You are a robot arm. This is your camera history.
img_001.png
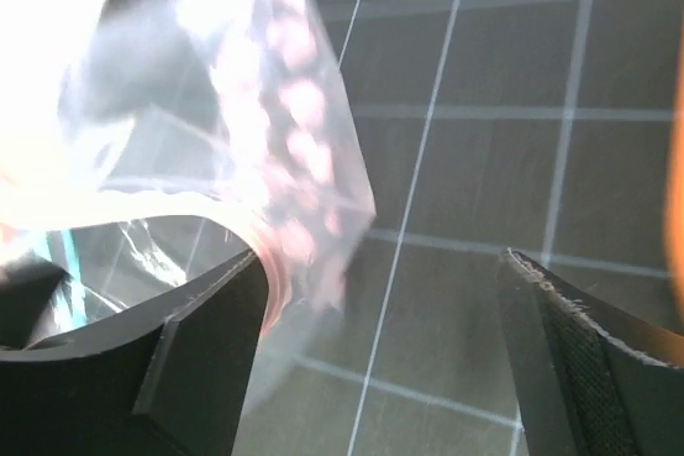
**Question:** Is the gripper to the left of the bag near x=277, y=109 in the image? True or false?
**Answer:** False.

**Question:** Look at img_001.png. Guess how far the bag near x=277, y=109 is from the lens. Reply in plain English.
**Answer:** Around 0.473m.

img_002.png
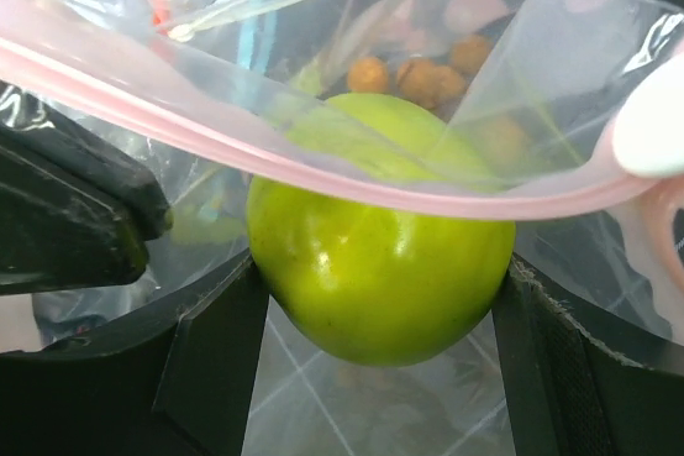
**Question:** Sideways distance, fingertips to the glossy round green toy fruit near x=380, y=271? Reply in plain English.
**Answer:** Probably 0.001m to the right.

